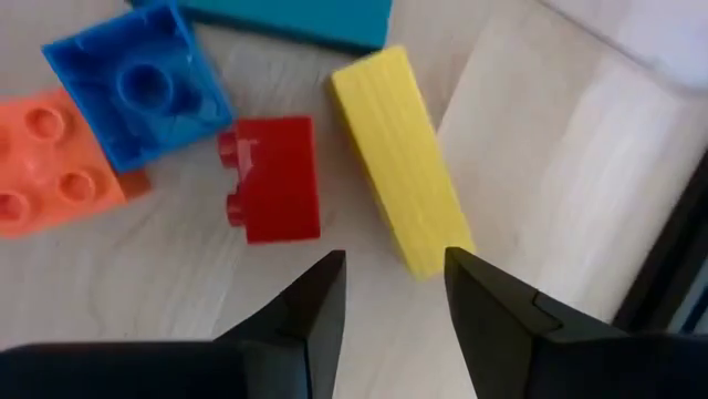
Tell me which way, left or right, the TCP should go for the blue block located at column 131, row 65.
left
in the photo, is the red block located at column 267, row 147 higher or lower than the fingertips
higher
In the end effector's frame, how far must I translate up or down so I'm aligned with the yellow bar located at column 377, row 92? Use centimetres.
up 4.9
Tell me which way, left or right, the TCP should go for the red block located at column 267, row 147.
left
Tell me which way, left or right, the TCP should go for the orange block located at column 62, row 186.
left
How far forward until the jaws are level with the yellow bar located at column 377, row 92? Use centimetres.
1.3
